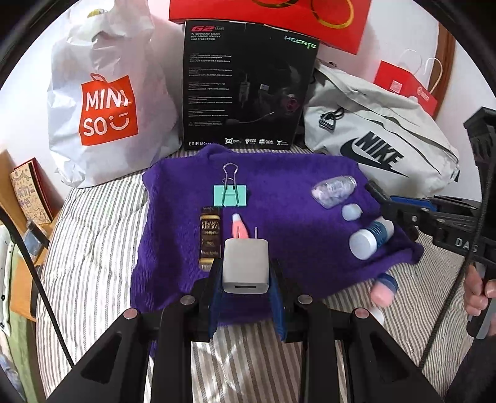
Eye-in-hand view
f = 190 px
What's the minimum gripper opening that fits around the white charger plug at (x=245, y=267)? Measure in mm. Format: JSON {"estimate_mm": 25}
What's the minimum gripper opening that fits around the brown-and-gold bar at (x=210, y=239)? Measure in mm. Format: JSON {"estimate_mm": 23}
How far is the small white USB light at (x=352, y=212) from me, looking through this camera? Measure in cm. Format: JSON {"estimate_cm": 23.8}
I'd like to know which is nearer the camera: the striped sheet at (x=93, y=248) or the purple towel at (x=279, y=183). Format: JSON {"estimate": "striped sheet"}
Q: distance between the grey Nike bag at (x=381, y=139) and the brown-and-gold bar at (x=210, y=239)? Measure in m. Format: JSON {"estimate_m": 0.331}
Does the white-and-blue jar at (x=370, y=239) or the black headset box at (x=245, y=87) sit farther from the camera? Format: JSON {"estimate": "black headset box"}
